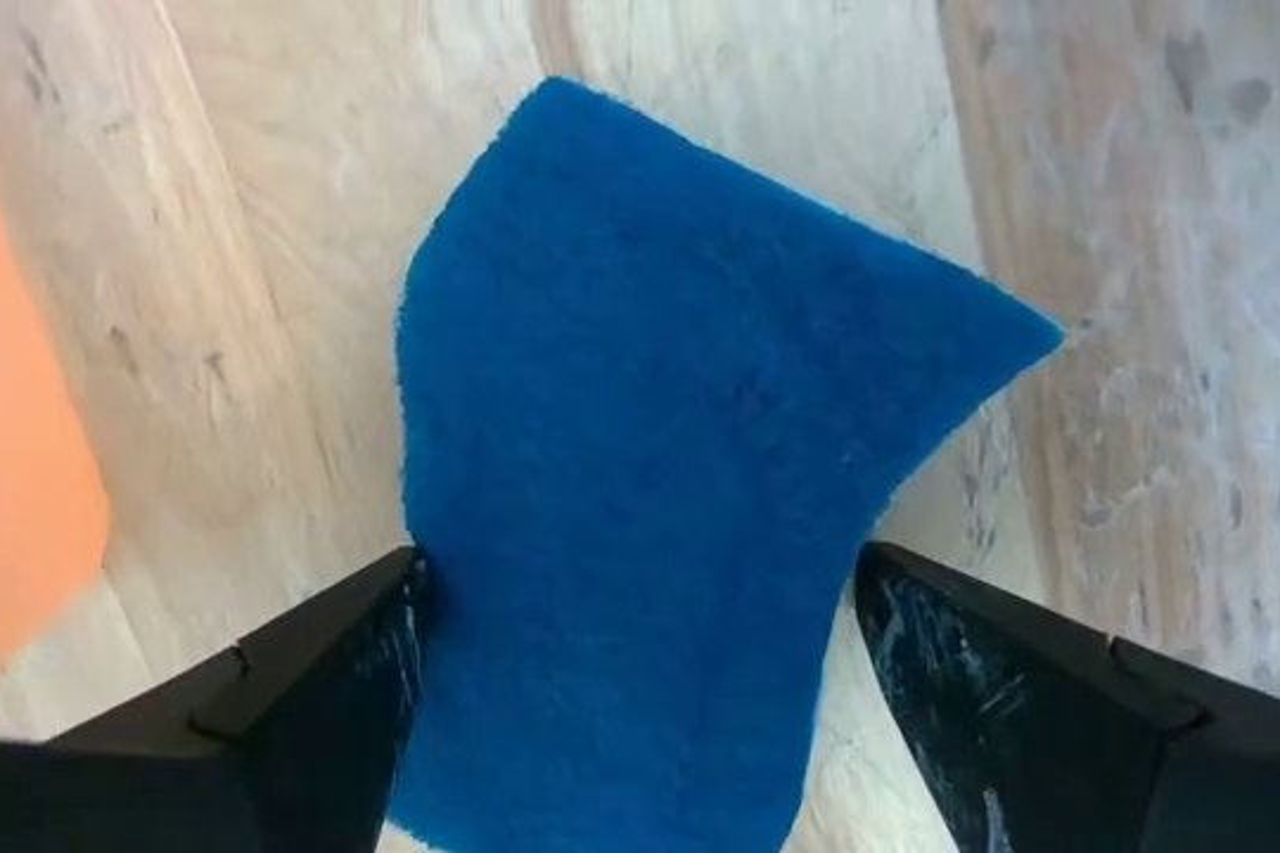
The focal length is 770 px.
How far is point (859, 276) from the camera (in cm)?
8.8
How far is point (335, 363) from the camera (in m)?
0.11
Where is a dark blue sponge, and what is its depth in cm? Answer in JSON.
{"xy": [695, 358], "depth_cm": 9.3}
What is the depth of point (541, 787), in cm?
10.9
